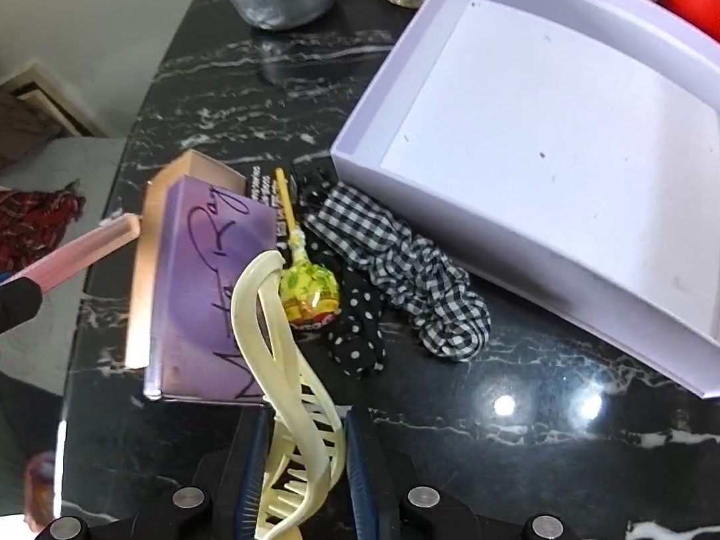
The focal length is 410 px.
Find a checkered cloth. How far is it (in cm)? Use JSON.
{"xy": [416, 279], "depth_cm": 16.4}
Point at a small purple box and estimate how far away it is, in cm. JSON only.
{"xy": [215, 231], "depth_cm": 16.2}
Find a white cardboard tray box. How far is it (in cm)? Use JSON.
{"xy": [576, 143], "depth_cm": 18.3}
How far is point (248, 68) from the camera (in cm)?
25.6
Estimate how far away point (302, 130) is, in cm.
23.0
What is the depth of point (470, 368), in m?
0.176
